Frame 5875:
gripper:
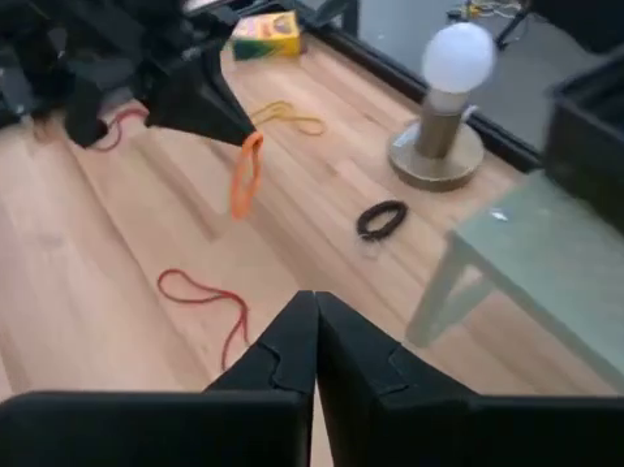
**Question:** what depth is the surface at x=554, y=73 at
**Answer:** 198.3cm.

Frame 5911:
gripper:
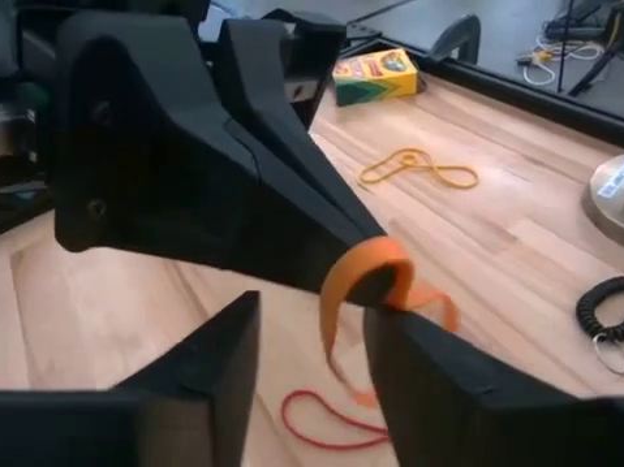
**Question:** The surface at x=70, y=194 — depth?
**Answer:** 9.3cm.

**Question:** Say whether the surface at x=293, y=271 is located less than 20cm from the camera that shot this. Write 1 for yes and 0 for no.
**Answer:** 1

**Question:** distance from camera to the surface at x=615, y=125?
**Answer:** 40.0cm.

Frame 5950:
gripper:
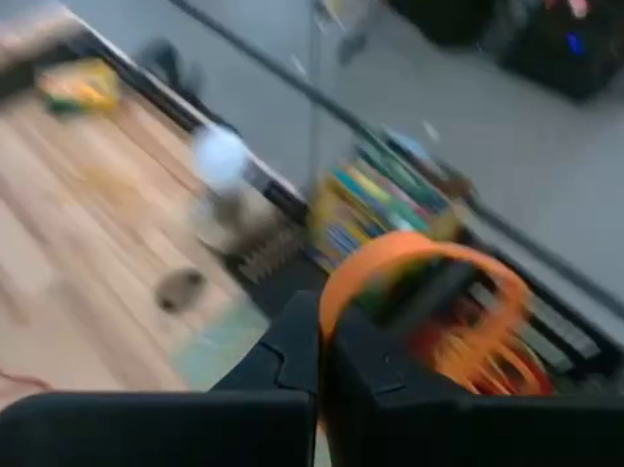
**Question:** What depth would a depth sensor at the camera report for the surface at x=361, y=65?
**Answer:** 211.8cm.

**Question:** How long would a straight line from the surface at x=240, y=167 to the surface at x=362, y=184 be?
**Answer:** 18.9cm.

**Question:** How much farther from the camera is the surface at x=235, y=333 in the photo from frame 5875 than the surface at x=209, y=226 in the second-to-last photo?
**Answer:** 26.1cm.

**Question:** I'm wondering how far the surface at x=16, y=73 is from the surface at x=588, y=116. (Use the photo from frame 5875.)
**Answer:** 67.0cm.

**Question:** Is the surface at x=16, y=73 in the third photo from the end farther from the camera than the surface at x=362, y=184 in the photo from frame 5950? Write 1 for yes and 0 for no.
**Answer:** 1

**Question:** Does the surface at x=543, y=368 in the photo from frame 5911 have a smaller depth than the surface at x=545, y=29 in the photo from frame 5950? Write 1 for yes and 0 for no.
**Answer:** 1

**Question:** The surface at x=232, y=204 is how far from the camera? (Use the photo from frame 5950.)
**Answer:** 47.0cm.

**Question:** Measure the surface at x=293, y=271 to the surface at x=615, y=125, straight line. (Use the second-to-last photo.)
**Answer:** 42.4cm.

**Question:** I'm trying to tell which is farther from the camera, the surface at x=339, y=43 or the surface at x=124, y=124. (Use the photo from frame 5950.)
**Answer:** The surface at x=339, y=43.

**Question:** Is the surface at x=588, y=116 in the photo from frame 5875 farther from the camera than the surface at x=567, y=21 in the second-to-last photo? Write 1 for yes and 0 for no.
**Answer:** 0

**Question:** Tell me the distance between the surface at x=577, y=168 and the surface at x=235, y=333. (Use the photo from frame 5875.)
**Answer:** 27.3cm.

